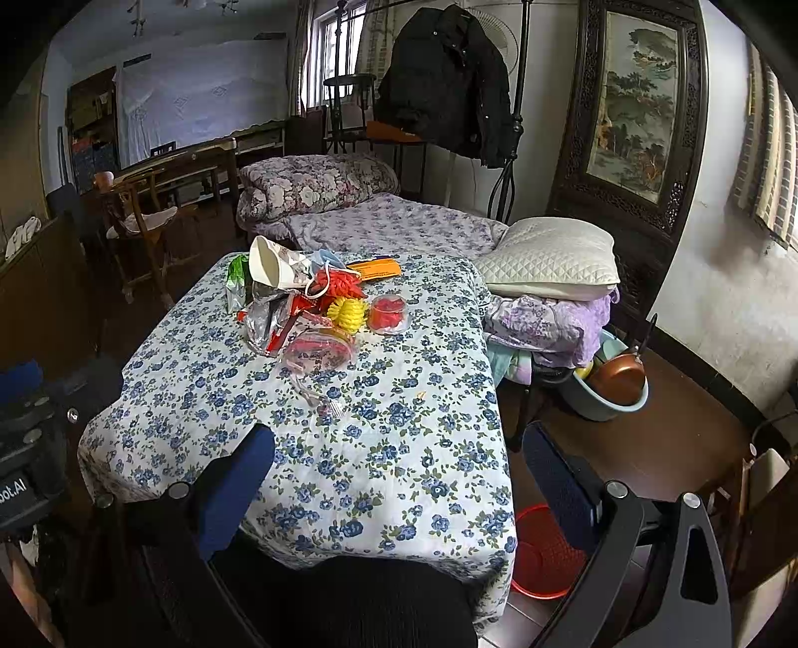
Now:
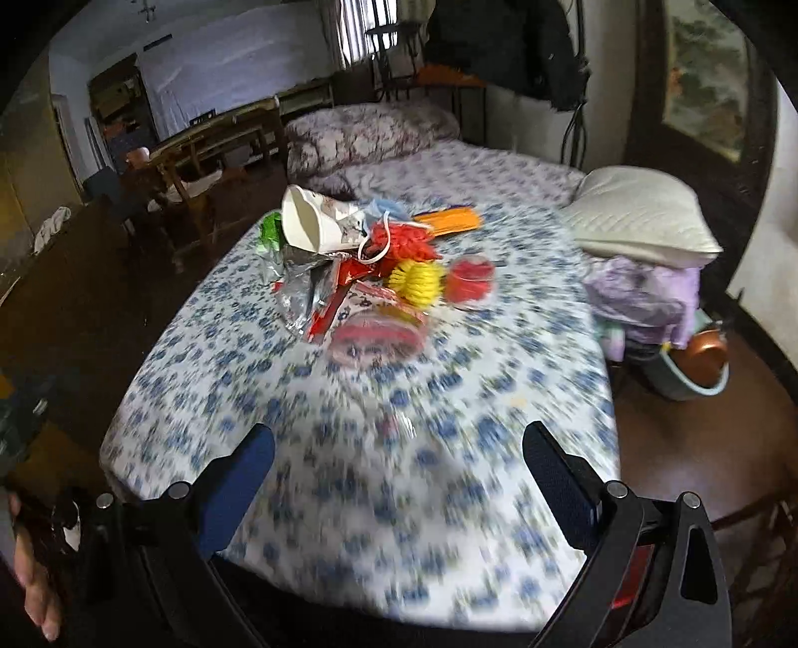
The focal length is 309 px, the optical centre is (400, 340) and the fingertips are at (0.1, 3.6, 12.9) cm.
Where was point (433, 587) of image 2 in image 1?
[364, 519]
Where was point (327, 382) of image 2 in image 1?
[281, 383]
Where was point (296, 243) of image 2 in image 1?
[260, 280]
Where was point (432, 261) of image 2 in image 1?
[359, 299]
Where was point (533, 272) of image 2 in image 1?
[439, 307]
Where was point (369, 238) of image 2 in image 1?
[314, 280]
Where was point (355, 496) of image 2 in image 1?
[303, 458]
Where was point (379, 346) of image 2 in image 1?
[319, 358]
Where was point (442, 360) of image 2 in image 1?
[364, 367]
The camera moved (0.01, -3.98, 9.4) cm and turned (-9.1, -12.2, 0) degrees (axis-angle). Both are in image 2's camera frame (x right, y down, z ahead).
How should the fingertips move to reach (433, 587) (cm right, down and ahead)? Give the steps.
Match in image 1: (364, 519)
Lens distortion: too large to triangulate
Depth ~ 13.9 cm
Right of the camera ~ 1.9 cm
Down from the camera ~ 14.8 cm
From the fingertips = (right, down, depth) - fingertips = (1.9, 14.8, 13.9) - (0.1, 3.6, 12.9) = (1.8, 11.2, 1.0) cm
Between the fingers? no
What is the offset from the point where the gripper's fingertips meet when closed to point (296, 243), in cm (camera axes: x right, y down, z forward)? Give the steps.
Match in image 1: (260, 280)
Lens distortion: too large to triangulate
Depth ~ 27.7 cm
Right of the camera ~ -10.2 cm
Down from the camera ~ -9.4 cm
From the fingertips = (right, down, depth) - fingertips = (-10.2, -9.4, 27.7) - (0.1, 3.6, 12.9) = (-10.3, -13.0, 14.8) cm
Between the fingers? no
